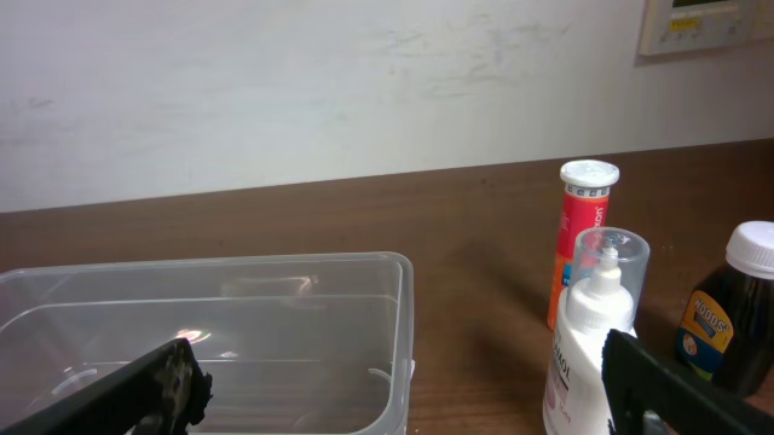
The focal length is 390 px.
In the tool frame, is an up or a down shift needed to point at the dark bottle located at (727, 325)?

down

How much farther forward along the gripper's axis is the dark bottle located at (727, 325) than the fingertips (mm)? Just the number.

113

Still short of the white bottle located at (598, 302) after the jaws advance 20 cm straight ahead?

nope

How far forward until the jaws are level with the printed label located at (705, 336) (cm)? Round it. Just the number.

12

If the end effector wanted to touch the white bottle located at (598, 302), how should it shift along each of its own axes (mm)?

100 to the right, 42 down and 79 forward

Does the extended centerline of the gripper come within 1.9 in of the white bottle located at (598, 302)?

nope

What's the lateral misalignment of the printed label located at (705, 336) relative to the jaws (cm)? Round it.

20 to the right

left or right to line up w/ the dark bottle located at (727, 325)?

right

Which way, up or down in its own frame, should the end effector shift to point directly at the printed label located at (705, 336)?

down

